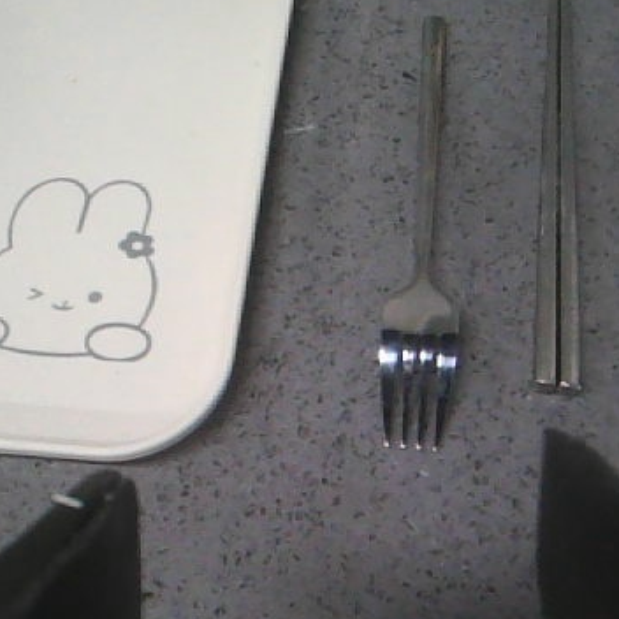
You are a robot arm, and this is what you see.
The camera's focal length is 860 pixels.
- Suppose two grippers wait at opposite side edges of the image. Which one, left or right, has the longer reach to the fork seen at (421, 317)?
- left
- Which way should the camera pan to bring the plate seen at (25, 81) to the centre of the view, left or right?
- left
